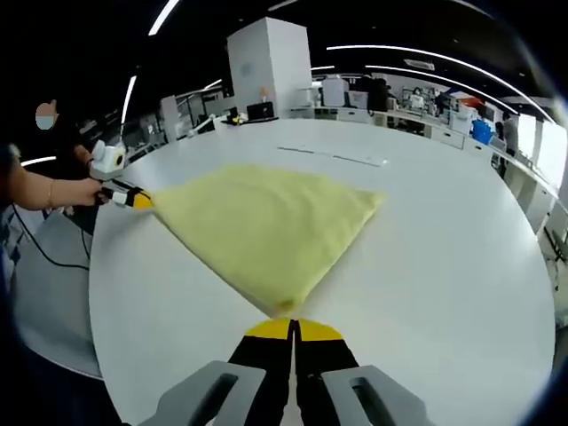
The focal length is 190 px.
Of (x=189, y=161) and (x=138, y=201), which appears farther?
(x=189, y=161)

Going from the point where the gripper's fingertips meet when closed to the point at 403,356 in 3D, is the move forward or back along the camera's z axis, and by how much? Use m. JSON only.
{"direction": "back", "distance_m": 0.036}

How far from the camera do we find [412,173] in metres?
0.322

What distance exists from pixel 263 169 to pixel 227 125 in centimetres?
112.4

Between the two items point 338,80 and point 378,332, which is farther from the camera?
point 338,80

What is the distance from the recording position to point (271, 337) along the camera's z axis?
0.274 feet

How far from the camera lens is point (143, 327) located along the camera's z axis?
128 millimetres

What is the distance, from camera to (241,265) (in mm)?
178

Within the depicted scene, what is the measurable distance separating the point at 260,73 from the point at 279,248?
3.274 meters

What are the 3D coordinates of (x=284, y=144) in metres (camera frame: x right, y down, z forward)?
(-0.019, -0.263, 0.536)

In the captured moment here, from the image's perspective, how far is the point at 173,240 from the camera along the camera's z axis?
0.223 meters

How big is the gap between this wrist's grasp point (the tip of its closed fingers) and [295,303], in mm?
17

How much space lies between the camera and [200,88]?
148.29 inches

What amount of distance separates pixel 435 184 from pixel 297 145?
15.03 inches

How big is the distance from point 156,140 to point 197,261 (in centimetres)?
571.2

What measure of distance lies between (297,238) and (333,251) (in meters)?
0.042

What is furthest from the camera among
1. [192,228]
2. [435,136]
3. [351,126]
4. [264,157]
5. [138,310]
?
[435,136]

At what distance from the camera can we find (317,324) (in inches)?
3.80

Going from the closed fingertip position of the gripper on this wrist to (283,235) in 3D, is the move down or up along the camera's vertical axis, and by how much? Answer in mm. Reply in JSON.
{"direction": "up", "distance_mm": 49}

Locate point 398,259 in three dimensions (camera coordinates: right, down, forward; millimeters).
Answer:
(109, 30, 166)

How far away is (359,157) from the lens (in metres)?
0.400

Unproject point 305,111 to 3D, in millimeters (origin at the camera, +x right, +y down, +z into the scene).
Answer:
(253, -1984, 2696)

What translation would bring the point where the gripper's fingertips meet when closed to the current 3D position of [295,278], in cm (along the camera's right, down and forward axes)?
(-0.7, -1.3, 3.3)

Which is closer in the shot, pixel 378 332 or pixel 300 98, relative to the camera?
pixel 378 332

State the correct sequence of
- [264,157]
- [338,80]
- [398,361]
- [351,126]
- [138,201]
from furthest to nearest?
[338,80], [351,126], [264,157], [138,201], [398,361]

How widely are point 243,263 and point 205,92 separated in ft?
19.665

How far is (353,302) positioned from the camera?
137mm
